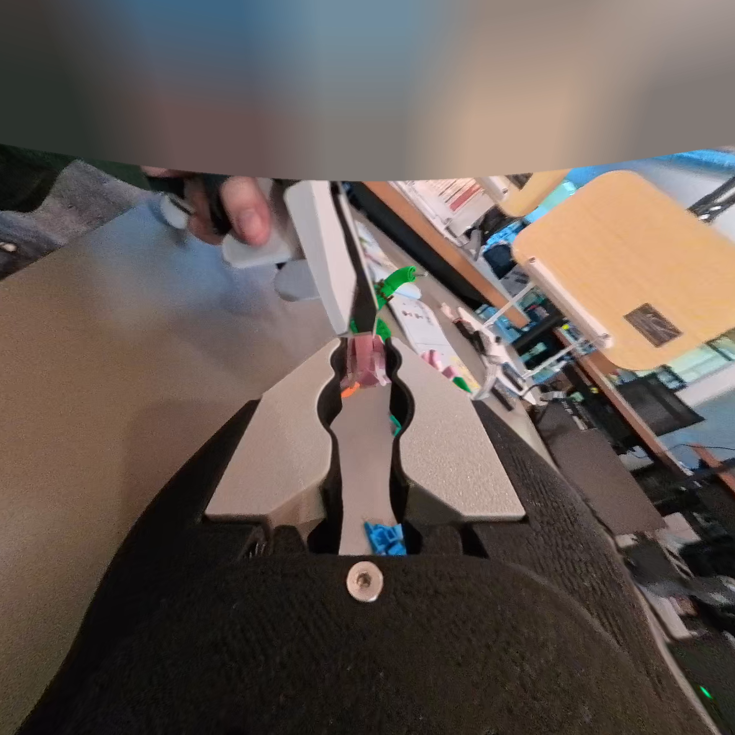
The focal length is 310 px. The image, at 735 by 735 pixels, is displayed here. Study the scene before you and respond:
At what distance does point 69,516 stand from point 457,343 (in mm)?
504

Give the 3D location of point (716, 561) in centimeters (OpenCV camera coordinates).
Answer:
(181.1, 100.4, 160.0)

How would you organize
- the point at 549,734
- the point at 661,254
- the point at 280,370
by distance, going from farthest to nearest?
the point at 661,254 → the point at 280,370 → the point at 549,734

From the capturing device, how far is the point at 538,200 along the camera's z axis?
65.0 cm

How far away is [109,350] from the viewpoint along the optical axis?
0.144 metres

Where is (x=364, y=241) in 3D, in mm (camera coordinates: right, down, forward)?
(-6, -215, 525)

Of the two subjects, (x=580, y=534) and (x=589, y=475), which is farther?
(x=589, y=475)

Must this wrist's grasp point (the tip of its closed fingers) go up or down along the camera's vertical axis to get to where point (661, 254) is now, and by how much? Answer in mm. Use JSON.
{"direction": "up", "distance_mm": 174}

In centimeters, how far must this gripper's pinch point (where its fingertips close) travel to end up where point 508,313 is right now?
76.9

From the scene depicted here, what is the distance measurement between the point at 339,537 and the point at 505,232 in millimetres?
3744

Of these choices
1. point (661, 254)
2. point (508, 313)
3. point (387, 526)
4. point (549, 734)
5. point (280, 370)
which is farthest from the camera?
point (508, 313)

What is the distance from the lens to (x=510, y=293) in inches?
135.79

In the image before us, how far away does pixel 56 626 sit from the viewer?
88 mm

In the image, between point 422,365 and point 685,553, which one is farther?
point 685,553

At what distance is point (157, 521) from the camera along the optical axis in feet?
0.206

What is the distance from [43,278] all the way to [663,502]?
84.75 inches

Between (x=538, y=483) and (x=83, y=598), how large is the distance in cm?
13.5

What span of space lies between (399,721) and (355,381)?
0.367ft

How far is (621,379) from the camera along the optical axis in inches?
135.69

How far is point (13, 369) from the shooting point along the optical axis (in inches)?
4.59

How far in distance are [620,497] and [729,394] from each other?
3.854 meters

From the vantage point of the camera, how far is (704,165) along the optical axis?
3238 mm

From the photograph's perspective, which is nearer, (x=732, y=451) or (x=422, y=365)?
(x=422, y=365)

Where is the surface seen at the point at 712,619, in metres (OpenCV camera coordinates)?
(1.268, 0.927, 1.133)

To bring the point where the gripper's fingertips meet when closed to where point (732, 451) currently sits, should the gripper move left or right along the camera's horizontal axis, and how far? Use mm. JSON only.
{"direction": "right", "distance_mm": 3231}

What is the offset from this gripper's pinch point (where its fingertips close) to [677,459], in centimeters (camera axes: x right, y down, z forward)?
(141.7, 43.3, 125.7)

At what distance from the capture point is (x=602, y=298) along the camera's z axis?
538mm
